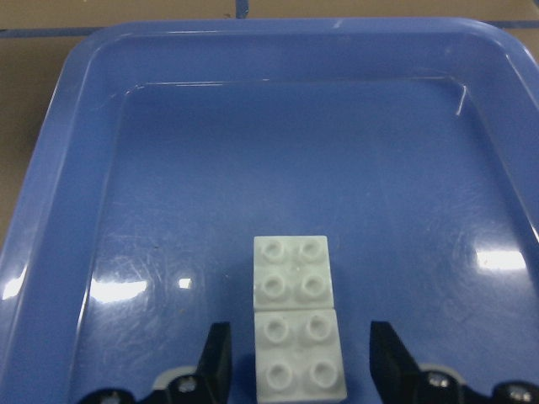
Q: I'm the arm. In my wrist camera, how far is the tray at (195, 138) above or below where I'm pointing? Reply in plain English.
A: Offset is 86 mm up.
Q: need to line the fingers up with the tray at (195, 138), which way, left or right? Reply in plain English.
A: Left, no doubt.
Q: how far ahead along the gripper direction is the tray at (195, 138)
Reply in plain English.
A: Approximately 75 mm.
